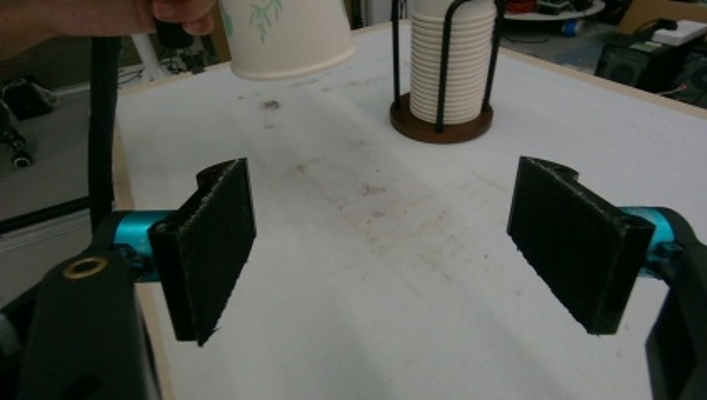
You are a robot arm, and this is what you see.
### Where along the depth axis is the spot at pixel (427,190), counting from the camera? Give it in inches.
11.7 inches or so.

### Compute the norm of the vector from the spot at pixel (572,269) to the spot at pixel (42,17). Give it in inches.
I get 12.7 inches.

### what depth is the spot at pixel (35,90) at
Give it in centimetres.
Roughly 217.0 centimetres.

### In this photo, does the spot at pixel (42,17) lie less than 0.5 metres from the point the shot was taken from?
Yes.

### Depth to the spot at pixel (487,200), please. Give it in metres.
Maybe 0.283 metres.

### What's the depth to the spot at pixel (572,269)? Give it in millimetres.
85 millimetres.

